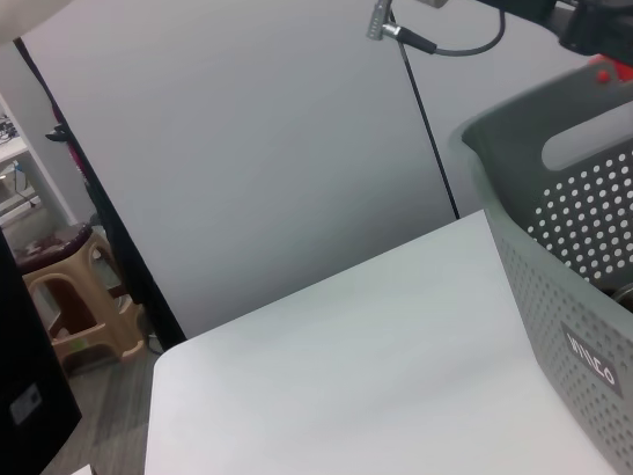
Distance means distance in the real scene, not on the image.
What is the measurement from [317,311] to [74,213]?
300.5cm

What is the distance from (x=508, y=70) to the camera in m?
0.834

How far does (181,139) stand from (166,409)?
0.309 m

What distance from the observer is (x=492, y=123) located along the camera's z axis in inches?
19.52

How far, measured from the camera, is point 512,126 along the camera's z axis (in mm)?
501

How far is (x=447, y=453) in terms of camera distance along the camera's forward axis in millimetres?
488

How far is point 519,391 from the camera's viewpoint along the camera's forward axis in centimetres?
51.6

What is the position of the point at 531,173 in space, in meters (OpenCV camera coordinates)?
(0.156, -0.047, 0.513)

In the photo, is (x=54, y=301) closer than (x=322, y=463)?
No

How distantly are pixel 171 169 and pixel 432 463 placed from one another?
1.581ft

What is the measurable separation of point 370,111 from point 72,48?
1.113ft

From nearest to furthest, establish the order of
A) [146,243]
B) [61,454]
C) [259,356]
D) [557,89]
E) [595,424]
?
[595,424]
[557,89]
[259,356]
[146,243]
[61,454]

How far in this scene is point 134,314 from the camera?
2.582 meters

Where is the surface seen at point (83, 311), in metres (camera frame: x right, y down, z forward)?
(-0.868, 0.275, 2.625)

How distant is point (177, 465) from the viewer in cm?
59.9

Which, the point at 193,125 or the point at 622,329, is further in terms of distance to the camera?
the point at 193,125

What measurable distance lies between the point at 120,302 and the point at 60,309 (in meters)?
0.218

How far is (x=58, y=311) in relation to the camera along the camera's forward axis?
2755mm

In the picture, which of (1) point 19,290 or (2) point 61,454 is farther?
(2) point 61,454

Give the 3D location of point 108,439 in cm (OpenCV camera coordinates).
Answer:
(-62.4, 60.6, 210.6)

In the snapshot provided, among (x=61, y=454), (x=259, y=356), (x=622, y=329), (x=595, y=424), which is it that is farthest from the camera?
(x=61, y=454)

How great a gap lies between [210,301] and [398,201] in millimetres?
270

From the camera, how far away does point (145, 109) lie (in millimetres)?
796
